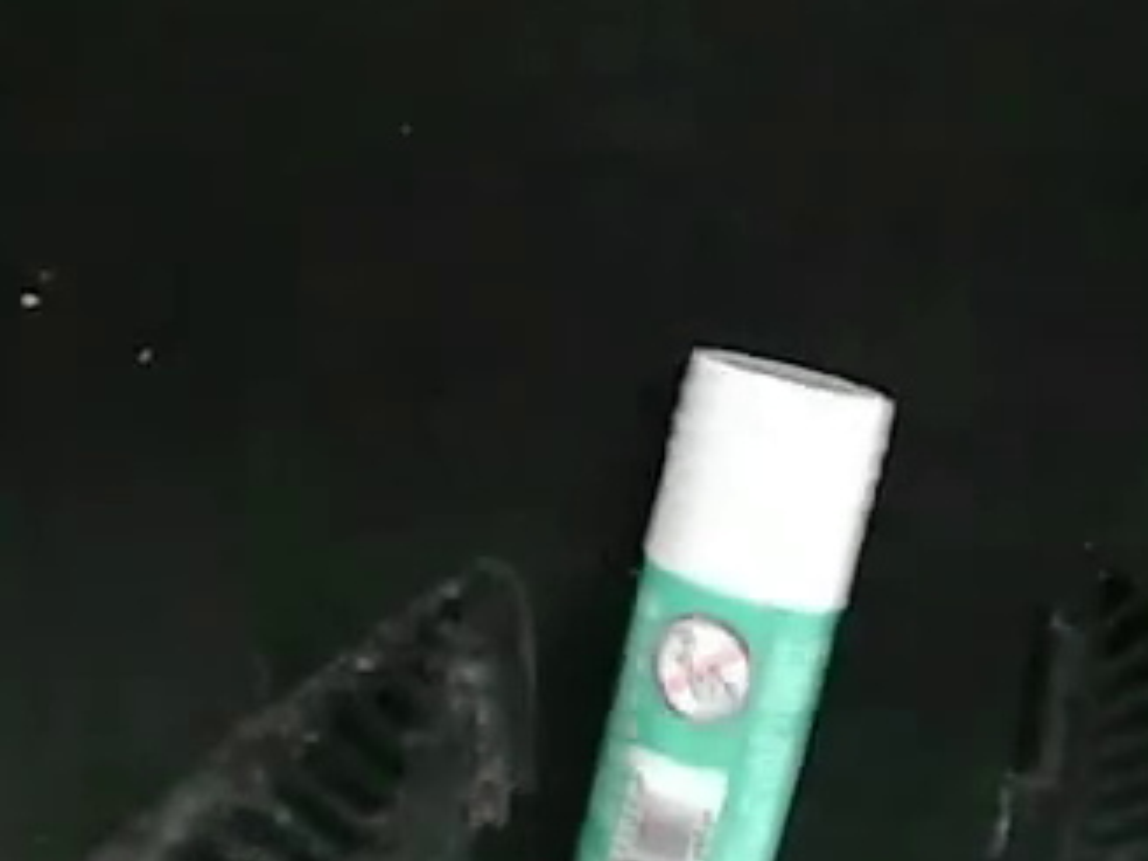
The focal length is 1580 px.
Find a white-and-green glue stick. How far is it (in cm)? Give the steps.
Pixel: (715, 799)
Edges: (600, 749), (790, 796)
Size in pixels = √((790 − 600)² + (796 − 749)²) = 196 px
True size ≈ 2.0 cm
Distance = focal length × true size / size in pixels = 1580 × 2.0 / 196 = 16.1 cm
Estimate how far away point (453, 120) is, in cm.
15.3
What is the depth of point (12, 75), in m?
0.142
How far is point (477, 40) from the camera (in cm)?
15.3
